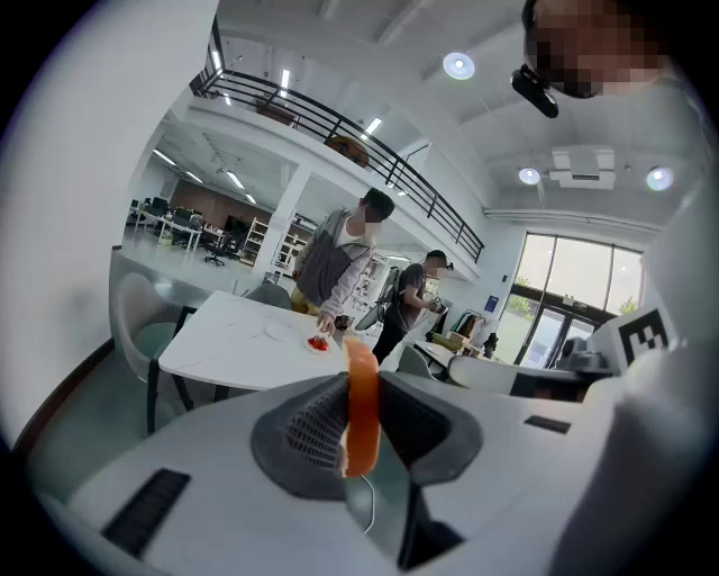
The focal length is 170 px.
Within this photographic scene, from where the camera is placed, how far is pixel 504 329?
3.58 metres

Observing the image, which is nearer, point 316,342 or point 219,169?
point 316,342

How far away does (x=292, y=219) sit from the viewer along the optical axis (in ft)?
8.00

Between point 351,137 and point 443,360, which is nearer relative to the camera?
point 443,360

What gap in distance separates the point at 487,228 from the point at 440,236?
2620mm

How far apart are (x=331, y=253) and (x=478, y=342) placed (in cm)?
434.6

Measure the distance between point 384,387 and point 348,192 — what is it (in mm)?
2965

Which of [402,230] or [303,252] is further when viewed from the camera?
[402,230]

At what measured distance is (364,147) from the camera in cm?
277.8

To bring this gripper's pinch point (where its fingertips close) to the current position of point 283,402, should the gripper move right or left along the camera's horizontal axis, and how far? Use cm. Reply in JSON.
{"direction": "left", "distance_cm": 4.4}

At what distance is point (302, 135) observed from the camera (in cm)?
195.1

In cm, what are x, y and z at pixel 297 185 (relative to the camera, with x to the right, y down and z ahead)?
(-94.4, -154.5, 222.5)

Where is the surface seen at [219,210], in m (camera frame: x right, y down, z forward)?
(-4.524, -2.490, 4.255)

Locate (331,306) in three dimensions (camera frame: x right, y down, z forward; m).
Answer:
(-0.158, 0.103, 0.936)

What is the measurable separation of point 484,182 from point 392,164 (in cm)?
330.6

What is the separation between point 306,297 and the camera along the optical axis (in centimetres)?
135.7

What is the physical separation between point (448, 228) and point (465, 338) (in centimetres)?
265.7

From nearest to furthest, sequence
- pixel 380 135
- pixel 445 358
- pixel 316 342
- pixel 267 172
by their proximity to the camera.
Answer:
pixel 316 342 → pixel 445 358 → pixel 267 172 → pixel 380 135

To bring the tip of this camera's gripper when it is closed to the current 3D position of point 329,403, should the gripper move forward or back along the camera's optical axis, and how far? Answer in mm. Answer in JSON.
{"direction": "back", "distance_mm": 27}

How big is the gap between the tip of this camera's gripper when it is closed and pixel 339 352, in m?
0.76

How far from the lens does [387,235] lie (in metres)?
4.40

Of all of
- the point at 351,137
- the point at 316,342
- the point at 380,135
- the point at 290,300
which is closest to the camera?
the point at 316,342

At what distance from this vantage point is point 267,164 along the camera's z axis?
2.74 metres

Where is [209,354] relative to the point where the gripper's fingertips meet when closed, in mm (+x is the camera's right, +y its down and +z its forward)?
(-463, 149, 283)

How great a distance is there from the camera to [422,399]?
6.9 centimetres

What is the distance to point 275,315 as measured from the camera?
89.8cm

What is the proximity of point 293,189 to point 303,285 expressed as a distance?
5.878ft
